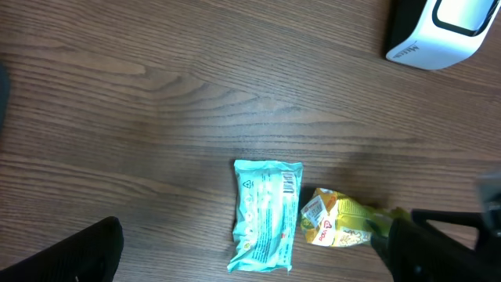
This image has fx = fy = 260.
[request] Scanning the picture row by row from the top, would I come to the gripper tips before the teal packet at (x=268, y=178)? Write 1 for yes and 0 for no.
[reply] 0
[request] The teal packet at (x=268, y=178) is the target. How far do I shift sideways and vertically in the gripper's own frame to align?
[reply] right 19 millimetres; down 93 millimetres
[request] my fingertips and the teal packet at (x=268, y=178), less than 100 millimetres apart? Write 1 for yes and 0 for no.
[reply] 0
